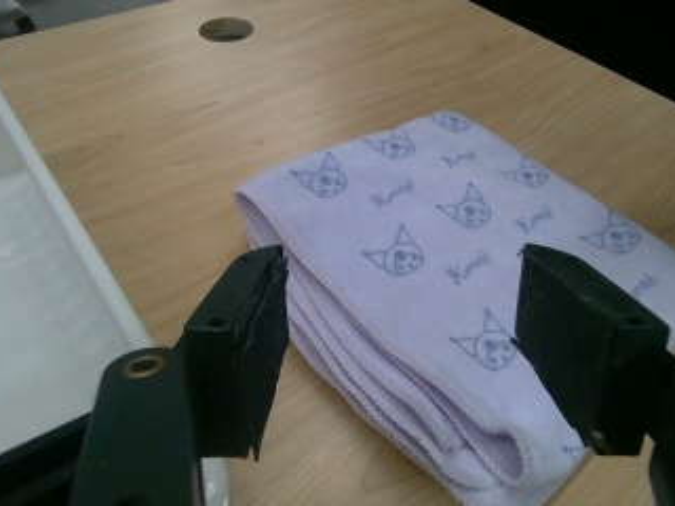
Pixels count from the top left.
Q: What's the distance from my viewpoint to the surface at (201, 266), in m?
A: 0.253 metres or so.
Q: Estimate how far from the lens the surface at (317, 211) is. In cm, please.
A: Maybe 23.6 centimetres.
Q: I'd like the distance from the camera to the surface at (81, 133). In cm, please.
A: The surface at (81, 133) sits about 32.5 centimetres away.
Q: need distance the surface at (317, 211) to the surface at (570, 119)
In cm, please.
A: Approximately 23.9 centimetres.
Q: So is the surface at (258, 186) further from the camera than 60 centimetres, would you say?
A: No.
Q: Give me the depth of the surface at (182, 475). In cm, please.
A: Looks like 5.0 centimetres.
